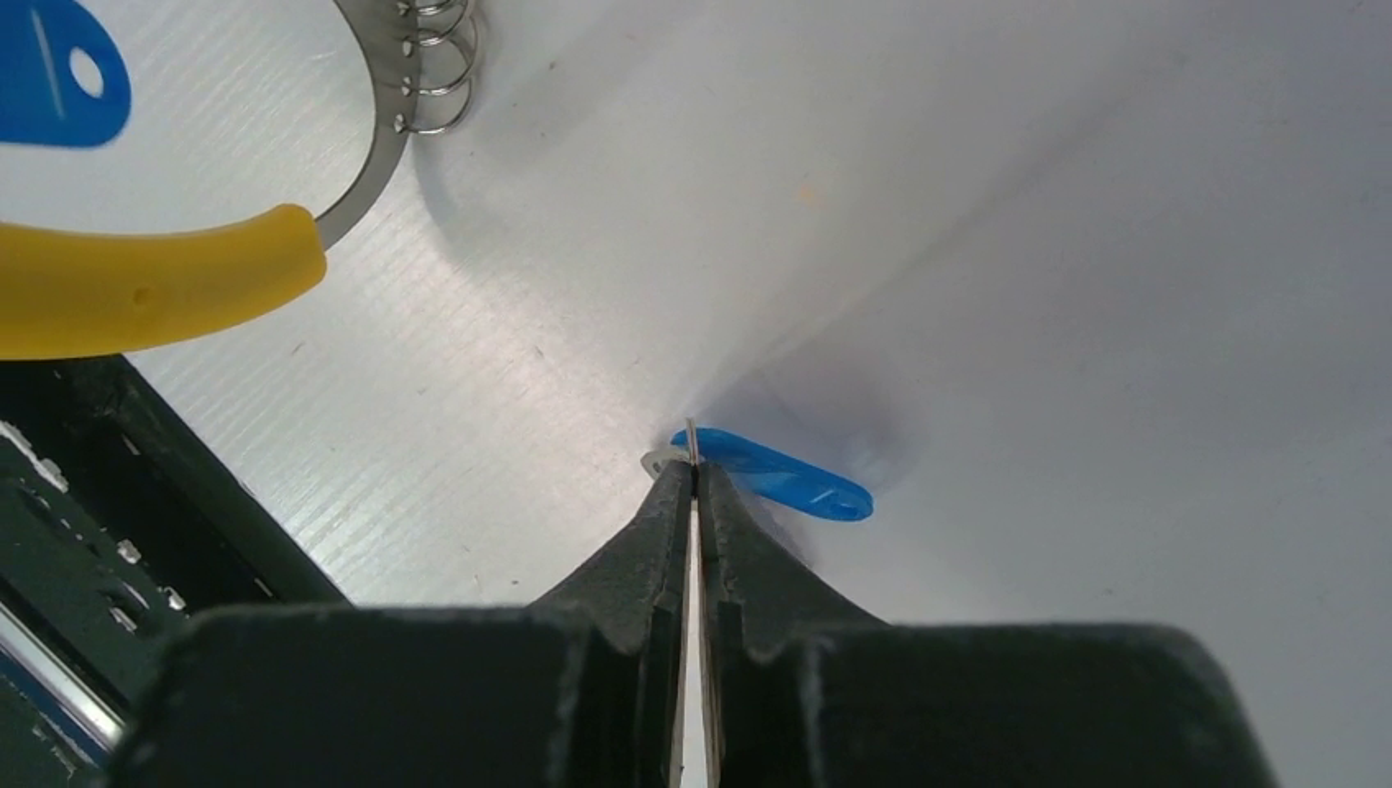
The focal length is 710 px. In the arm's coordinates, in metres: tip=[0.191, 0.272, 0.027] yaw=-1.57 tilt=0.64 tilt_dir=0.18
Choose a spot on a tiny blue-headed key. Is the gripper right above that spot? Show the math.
Tiny blue-headed key: at (775, 475)
Where the gripper would land: (704, 444)
Offset right in the image ~ 0.017 m
Offset up in the image ~ -0.004 m
Image right, in the arm's axes = (cos(yaw), sin(yaw)) = (cos(-1.57), sin(-1.57)) = (0.001, -1.000)
Image up, in the arm's axes = (-sin(yaw), cos(yaw)) = (1.000, 0.001)
Move = offset right * image right + offset up * image up = 0.017 * (0.001, -1.000) + (-0.004) * (1.000, 0.001) = (-0.004, -0.017) m
Goal = tip + move = (0.191, 0.272) + (-0.004, -0.017) = (0.187, 0.255) m
Length of the move = sqrt((-0.004)**2 + (-0.017)**2) = 0.017 m
Lined up (within 0.02 m)? 0.017 < 0.02, so yes
